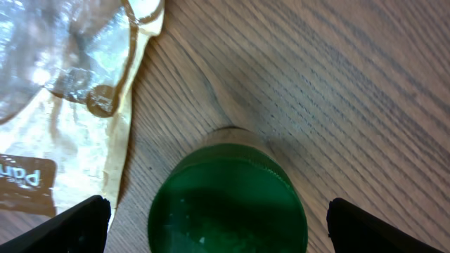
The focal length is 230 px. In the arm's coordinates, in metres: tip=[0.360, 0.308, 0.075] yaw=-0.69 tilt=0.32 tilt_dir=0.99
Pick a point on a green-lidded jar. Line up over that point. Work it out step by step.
Green-lidded jar: pixel (227, 209)
Spot straight below the gripper: (222, 209)
Error right in the picture ≈ 0.002 m
Error up in the picture ≈ 0.003 m
Picture right, in the arm's axes = (cos(yaw), sin(yaw)) = (cos(-0.69), sin(-0.69)) = (0.771, -0.637)
Picture up, in the arm's axes = (-sin(yaw), cos(yaw)) = (0.637, 0.771)
Move = error right · picture right + error up · picture up = 0.002 · (0.771, -0.637) + 0.003 · (0.637, 0.771) = (0.003, 0.001) m
New position = tip + move = (0.360, 0.308) + (0.003, 0.001) = (0.363, 0.309) m
Distance to move = √(0.003² + 0.001²) = 0.003 m
Lined up before moving (within 0.02 m)? 0.003 < 0.02, so yes
